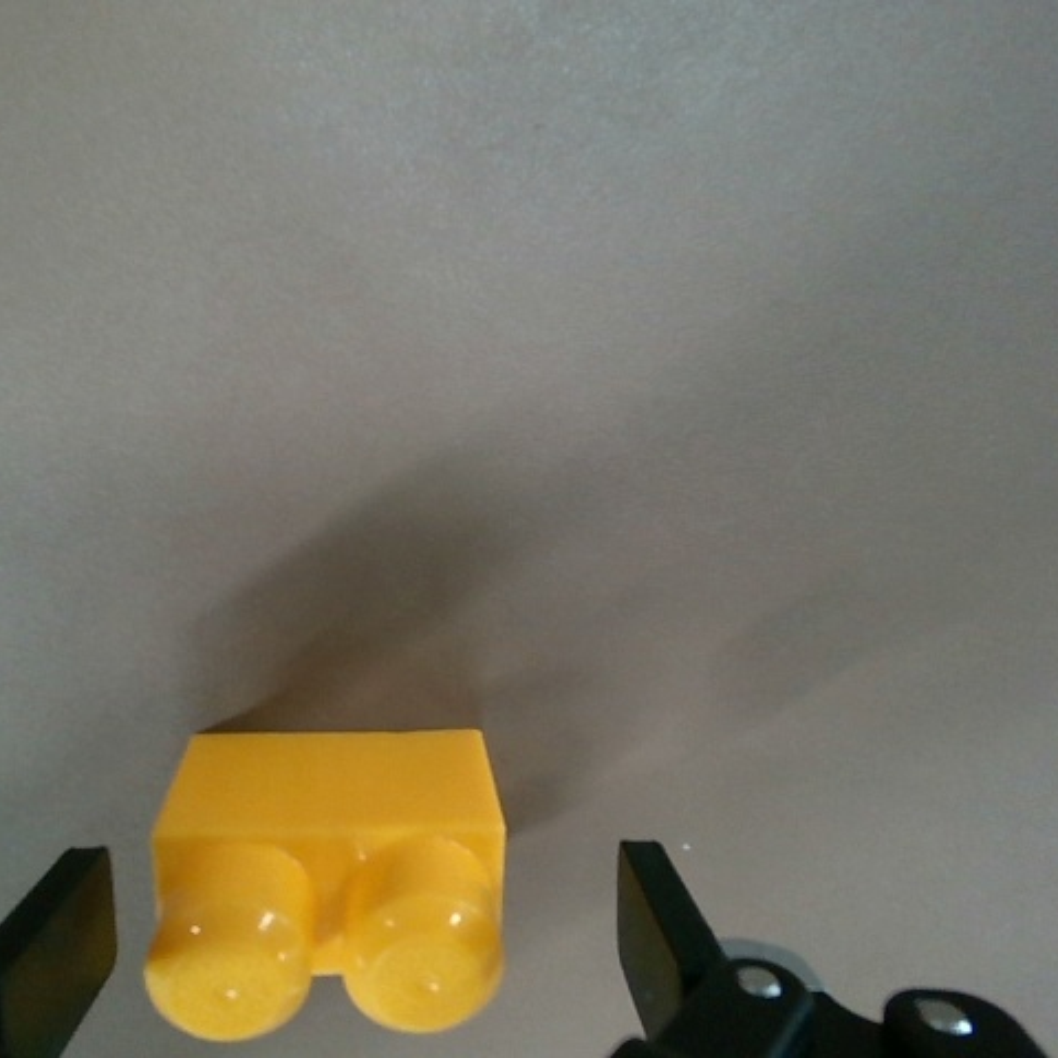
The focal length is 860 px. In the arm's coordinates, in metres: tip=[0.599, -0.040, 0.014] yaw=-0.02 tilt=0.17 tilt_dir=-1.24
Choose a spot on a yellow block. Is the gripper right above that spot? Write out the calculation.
Yellow block: at (329, 849)
Spot straight below the gripper: (369, 861)
Gap right in the image ≈ -0.007 m
Gap up in the image ≈ 0.009 m
Image right, in the arm's axes = (cos(yaw), sin(yaw)) = (cos(-0.02), sin(-0.02)) = (1.000, -0.020)
Image up, in the arm's axes = (-sin(yaw), cos(yaw)) = (0.020, 1.000)
Move = gap right × image right + gap up × image up = -0.007 × (1.000, -0.020) + 0.009 × (0.020, 1.000) = (-0.007, 0.009) m
Target = tip + move = (0.599, -0.040) + (-0.007, 0.009) = (0.592, -0.031) m
Length of the move = √((-0.007)² + 0.009²) = 0.011 m
Lined up (within 0.02 m)? 0.011 < 0.02, so yes
